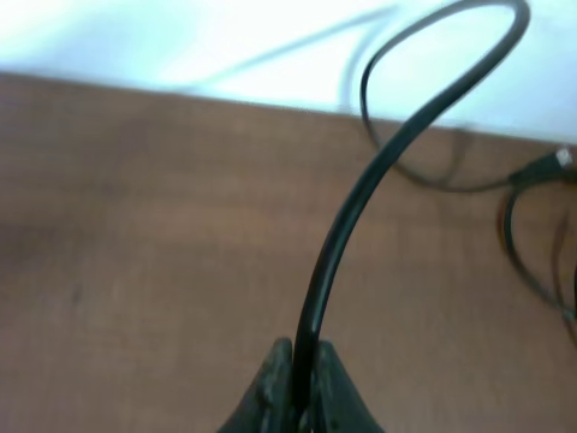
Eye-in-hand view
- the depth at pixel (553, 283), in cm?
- 33.1 centimetres
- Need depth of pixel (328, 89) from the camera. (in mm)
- 365 millimetres
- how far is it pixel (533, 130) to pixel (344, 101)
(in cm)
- 19.9 centimetres
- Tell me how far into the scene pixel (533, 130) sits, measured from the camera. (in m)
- 0.387 metres
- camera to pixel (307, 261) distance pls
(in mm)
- 324 millimetres
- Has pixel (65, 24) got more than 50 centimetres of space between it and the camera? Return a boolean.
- false
